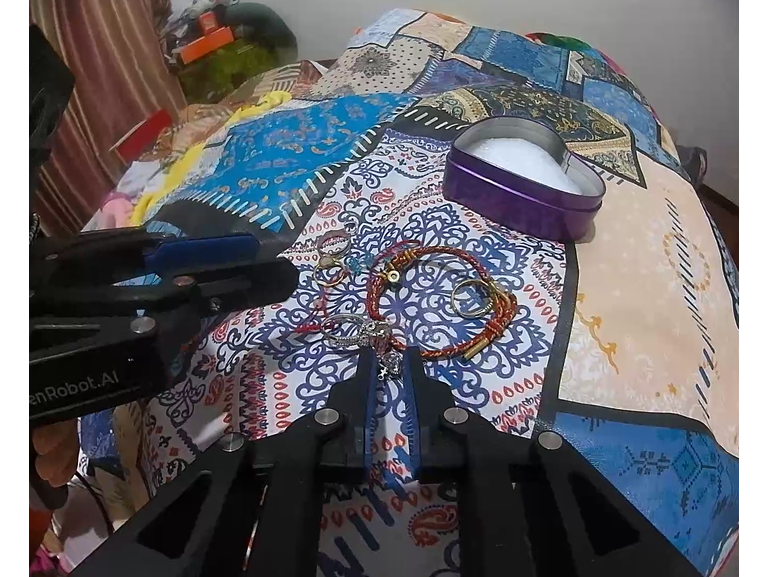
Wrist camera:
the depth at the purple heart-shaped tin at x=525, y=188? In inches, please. Its depth is about 5.6 inches.
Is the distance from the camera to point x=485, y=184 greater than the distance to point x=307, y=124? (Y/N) N
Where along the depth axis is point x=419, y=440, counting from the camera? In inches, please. The camera is 2.9 inches from point x=419, y=440.
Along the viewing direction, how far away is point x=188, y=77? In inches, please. Around 44.0 inches.
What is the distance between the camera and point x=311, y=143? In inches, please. Looks like 10.2 inches.
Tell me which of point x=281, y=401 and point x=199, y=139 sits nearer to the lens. Point x=281, y=401.
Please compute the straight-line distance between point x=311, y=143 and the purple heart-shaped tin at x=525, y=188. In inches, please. The distance is about 8.0 inches.
